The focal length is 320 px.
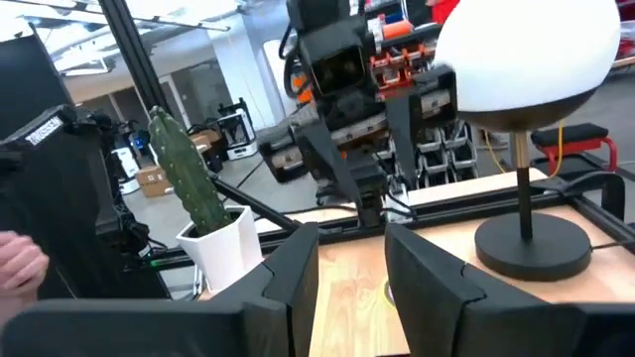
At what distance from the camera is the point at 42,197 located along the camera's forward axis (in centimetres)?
159.3

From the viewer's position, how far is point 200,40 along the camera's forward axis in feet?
16.738

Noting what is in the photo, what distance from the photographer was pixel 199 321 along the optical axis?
0.113 feet

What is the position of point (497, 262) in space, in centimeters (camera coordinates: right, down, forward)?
(26.5, 12.1, 47.0)

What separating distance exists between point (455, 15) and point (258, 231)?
62.9 centimetres

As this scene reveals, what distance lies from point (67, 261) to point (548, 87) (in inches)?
85.61

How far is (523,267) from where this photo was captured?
1.458ft

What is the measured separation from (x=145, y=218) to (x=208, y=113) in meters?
2.090

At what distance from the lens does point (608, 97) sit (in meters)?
3.401

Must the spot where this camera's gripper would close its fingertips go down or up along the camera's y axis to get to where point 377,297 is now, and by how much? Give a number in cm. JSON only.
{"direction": "down", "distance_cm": 16.7}

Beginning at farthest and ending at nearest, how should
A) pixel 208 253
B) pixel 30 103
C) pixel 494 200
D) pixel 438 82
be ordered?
1. pixel 30 103
2. pixel 494 200
3. pixel 208 253
4. pixel 438 82

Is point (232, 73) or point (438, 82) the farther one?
point (232, 73)

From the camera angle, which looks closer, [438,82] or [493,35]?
[438,82]

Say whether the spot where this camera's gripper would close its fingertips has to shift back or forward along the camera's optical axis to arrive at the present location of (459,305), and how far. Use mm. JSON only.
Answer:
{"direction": "back", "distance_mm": 50}

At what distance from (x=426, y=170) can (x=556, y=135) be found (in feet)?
2.872

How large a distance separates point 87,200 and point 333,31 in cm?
194.3

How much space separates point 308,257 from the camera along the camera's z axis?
0.251 ft

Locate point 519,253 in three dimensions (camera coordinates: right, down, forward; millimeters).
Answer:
(296, 108, 467)

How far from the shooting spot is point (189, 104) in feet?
17.276

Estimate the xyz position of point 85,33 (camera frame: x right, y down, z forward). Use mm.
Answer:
(-3077, -1947, 4169)

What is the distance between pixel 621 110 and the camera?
3.009 meters

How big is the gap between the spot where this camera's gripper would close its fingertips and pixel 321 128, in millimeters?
175

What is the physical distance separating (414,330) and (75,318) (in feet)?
0.236

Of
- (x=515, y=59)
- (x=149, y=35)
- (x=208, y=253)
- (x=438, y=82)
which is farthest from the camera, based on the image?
(x=149, y=35)

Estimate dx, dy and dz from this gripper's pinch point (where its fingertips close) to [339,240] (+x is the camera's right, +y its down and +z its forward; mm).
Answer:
(34, 110, 574)

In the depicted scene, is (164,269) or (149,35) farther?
(149,35)

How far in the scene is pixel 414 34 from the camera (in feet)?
6.511
